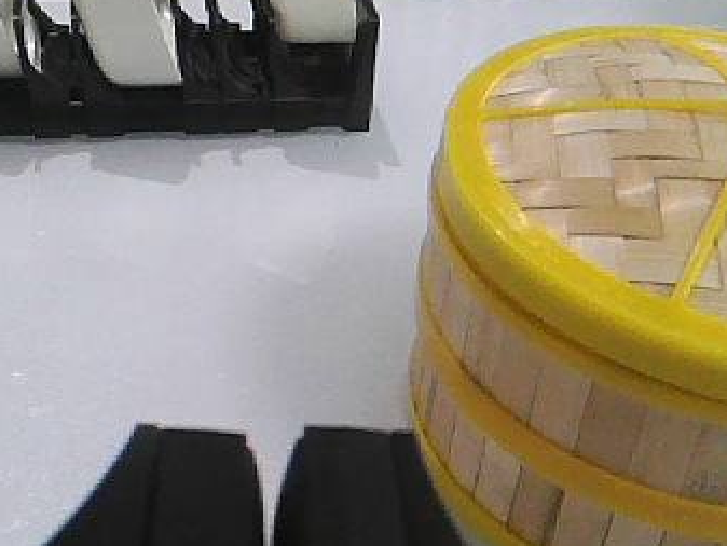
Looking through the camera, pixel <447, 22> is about 84 cm away.
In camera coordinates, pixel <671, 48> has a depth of 45 cm.
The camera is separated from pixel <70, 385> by 48 cm.
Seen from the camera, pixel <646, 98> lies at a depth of 40 cm.
